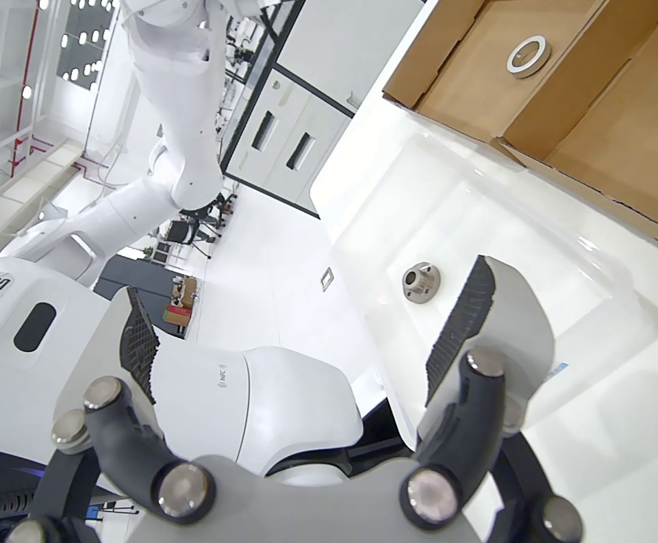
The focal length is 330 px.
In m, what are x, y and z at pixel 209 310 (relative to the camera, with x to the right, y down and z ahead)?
(-1.592, 0.498, 4.183)

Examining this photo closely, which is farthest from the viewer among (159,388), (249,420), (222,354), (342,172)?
(342,172)

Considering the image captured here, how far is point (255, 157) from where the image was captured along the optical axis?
1.023 metres

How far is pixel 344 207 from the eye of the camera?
0.742 m

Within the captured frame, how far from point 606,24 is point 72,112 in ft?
23.766

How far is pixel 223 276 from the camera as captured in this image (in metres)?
4.204

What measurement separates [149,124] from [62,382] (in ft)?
21.172

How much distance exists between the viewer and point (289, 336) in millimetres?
2448

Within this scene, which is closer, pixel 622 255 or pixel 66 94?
pixel 622 255

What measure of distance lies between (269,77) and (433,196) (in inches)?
25.85

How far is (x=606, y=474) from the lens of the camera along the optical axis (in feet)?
0.766

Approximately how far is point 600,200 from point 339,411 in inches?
16.49

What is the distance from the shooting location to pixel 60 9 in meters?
4.297

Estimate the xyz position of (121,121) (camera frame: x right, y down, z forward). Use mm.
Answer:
(-3618, -2597, 5363)

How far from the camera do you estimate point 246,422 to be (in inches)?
16.59

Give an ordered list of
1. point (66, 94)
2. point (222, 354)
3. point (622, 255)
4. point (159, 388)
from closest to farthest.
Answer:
point (622, 255), point (159, 388), point (222, 354), point (66, 94)

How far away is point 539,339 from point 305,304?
233.5 cm

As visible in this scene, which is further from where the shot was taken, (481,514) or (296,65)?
(296,65)

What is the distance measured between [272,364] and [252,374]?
37 mm

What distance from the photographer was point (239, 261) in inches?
156.48

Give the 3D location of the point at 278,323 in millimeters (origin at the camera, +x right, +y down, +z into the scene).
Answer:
(-448, 423, 2698)

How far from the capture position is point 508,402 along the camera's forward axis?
0.258 feet

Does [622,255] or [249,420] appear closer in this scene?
[622,255]
